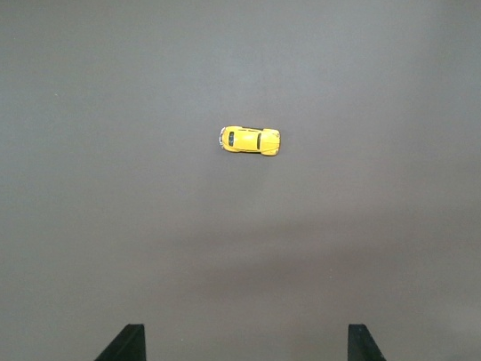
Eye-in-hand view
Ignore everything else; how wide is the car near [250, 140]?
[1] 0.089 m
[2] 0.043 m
2
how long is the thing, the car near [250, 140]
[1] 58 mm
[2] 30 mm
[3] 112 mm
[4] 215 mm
3
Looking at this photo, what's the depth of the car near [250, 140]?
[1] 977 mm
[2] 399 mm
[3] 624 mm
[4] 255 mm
3
